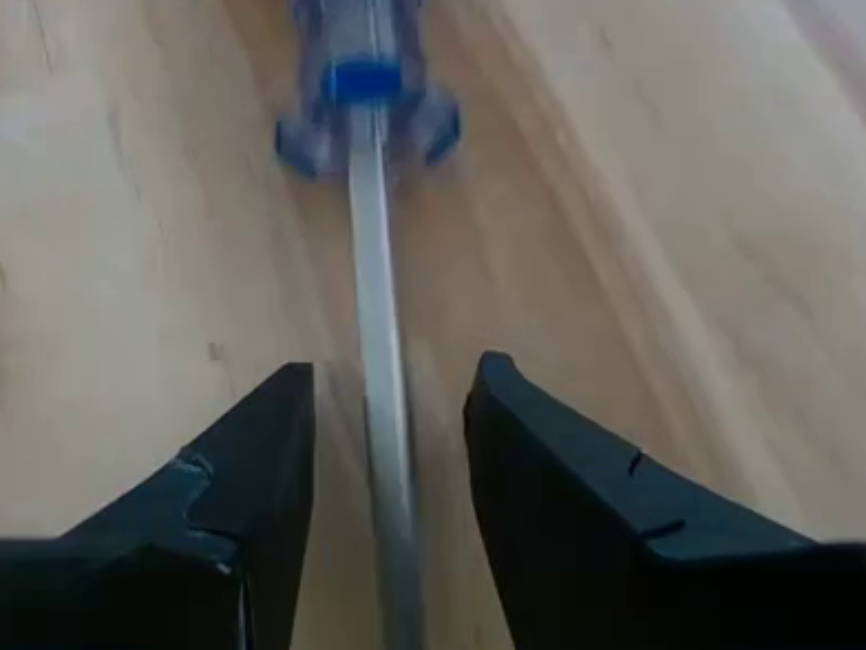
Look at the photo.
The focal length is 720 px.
<question>The gripper tips — how far from the screwdriver? Give it in cm. Roughly is fine.</question>
<answer>4 cm.</answer>
